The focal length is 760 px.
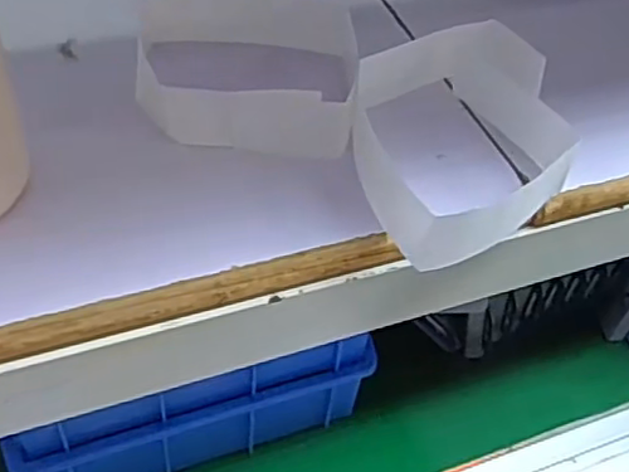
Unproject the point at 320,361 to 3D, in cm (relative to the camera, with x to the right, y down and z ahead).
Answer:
(0.4, 6.7, 43.0)

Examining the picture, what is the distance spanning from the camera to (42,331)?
250mm

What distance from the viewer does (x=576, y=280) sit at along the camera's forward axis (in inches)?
19.92

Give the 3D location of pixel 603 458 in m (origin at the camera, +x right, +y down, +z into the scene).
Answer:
(0.181, 0.136, 0.487)

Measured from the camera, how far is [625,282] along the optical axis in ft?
1.655

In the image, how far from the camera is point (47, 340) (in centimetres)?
25.1

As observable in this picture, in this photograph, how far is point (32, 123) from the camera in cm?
30.4

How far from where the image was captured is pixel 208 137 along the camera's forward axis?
0.999ft

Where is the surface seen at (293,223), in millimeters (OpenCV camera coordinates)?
(-7, -6, 282)

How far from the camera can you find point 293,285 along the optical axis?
276mm

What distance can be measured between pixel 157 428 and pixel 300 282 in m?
0.177

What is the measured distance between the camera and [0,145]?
0.872ft

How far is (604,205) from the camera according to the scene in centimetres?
30.7
